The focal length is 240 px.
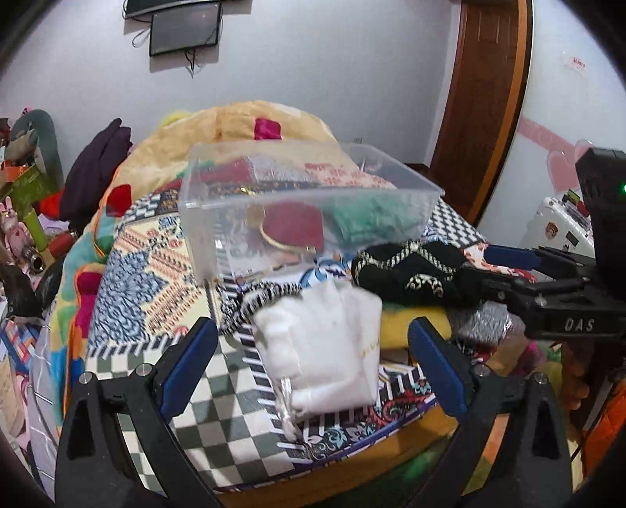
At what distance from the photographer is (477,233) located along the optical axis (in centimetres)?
33.8

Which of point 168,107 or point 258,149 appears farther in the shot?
point 168,107

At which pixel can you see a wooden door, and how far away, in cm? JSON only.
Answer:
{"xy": [485, 98], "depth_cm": 125.1}

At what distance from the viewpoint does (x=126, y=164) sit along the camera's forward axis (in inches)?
20.08

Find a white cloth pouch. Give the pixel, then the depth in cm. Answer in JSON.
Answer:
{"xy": [325, 344], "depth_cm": 11.2}

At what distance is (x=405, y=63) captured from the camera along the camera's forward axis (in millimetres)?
1351

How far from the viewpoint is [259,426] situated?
109 mm

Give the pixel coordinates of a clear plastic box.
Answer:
(305, 207)

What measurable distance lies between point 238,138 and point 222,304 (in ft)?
1.915

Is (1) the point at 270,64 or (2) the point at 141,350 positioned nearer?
(2) the point at 141,350

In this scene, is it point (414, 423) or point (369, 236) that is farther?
point (369, 236)

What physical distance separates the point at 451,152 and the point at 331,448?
2341 millimetres

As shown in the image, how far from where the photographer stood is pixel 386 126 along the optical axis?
1715 mm

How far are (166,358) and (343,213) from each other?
168 millimetres

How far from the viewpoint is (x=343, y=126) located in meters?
1.597

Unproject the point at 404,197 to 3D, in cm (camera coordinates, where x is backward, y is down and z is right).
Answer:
(-21.2, -5.2, 8.6)

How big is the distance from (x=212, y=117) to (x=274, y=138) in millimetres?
205

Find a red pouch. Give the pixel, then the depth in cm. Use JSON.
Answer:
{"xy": [294, 229], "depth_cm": 19.3}

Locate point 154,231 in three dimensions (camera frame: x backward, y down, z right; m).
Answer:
(-0.230, -0.023, -0.180)

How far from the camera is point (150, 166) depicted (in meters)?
0.524

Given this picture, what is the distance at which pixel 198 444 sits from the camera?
0.092 meters
